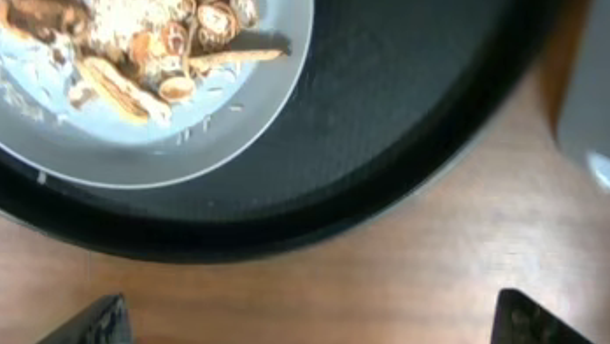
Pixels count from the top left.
(1) how far apart the spot at [309, 125] and the spot at [430, 62]
Use centimetres. Answer in JSON.
Solution: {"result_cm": 7.2}
(2) What distance is the spot at [165, 236] from the camera at, in centimetres? Answer in JSON.
Solution: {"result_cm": 32.6}
(3) Please estimate how far the spot at [337, 60] lies from the spot at [474, 78]. Use centimetres. Answer in JSON.
Solution: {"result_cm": 7.2}
(4) Give me the depth of the spot at [309, 125]. Use centimetres. Answer in JSON.
Solution: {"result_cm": 30.6}
(5) Determine whether the spot at [526, 167] is positioned at a distance of less than 70 centimetres from the camera. Answer in JSON.
Solution: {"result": true}
